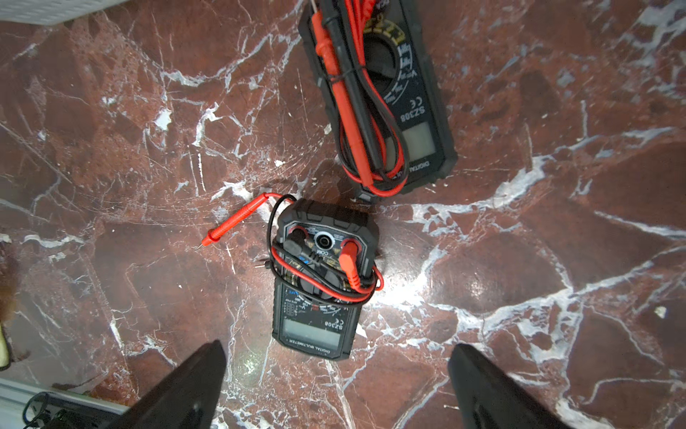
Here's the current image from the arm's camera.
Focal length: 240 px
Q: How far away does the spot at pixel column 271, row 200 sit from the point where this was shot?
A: 8.2 inches.
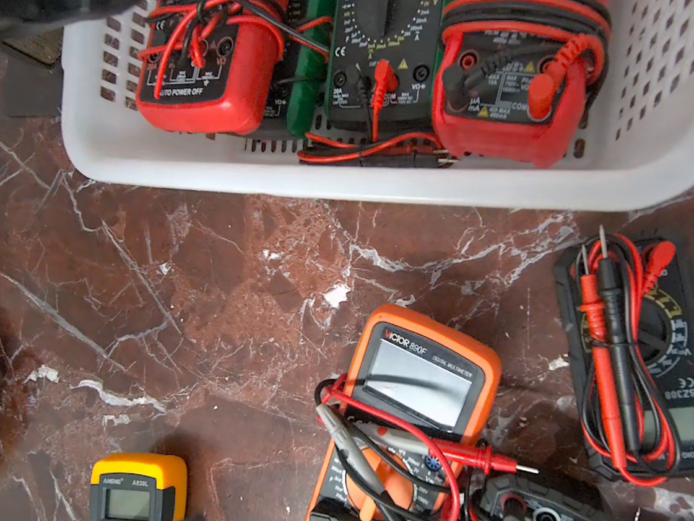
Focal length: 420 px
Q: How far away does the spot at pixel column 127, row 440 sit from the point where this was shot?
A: 15.7 inches.
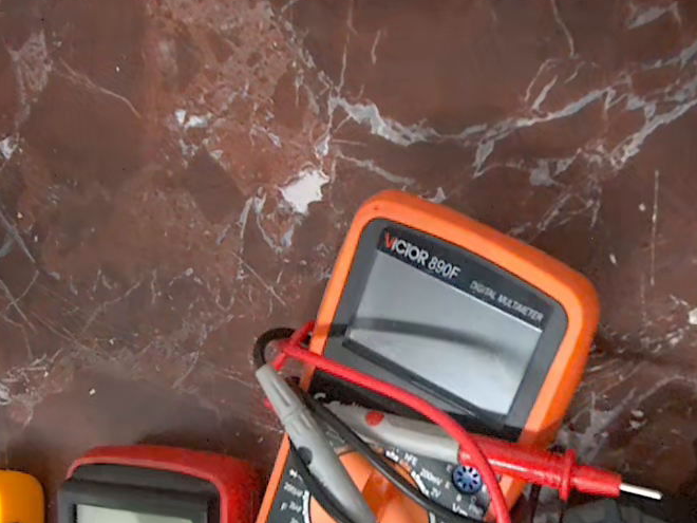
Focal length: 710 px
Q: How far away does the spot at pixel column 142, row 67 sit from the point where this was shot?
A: 13.2 inches.
